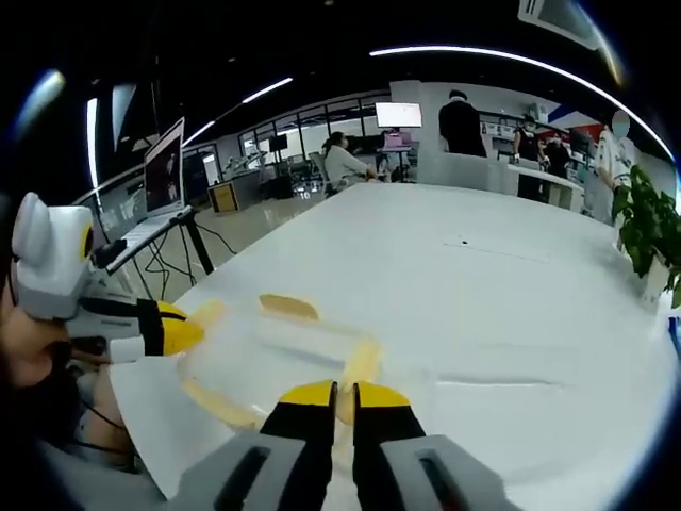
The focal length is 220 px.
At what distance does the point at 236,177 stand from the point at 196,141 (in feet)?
7.570

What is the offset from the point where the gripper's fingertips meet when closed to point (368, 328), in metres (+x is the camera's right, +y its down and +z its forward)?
(0.021, 0.013, 0.134)

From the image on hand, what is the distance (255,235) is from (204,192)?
3.545 meters

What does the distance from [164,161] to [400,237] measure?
2.128 ft

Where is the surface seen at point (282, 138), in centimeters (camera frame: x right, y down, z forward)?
(-107.6, -240.8, 343.0)

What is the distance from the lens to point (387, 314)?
27.7 cm

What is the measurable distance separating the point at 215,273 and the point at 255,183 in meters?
4.150

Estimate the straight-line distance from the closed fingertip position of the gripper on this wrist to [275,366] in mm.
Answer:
140

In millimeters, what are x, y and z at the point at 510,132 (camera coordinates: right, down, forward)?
(2854, -2366, 2407)

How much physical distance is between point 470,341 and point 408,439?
20.6cm

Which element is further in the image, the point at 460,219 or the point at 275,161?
the point at 275,161

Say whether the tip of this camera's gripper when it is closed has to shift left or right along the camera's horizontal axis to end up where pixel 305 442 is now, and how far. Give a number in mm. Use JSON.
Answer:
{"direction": "left", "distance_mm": 23}

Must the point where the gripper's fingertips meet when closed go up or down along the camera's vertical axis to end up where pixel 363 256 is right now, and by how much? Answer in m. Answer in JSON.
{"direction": "up", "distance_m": 0.085}

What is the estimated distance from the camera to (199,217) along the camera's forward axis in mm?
4179

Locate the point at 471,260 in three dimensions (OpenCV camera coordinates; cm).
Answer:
(23.4, -2.1, 35.5)

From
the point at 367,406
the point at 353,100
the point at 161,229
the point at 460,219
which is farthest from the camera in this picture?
the point at 353,100

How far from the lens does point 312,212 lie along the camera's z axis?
71.6 cm

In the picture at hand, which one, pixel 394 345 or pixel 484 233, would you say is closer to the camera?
pixel 394 345

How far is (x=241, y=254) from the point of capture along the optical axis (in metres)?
0.509

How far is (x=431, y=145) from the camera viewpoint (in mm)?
3146

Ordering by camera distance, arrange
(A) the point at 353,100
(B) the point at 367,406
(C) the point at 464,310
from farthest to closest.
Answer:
(A) the point at 353,100 → (C) the point at 464,310 → (B) the point at 367,406

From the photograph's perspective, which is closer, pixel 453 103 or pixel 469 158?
pixel 469 158

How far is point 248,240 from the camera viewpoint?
7.665 feet

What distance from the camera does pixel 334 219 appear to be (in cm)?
61.5

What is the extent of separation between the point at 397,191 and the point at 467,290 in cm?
65.5

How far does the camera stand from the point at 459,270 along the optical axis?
335 mm

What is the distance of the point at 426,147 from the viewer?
3180mm
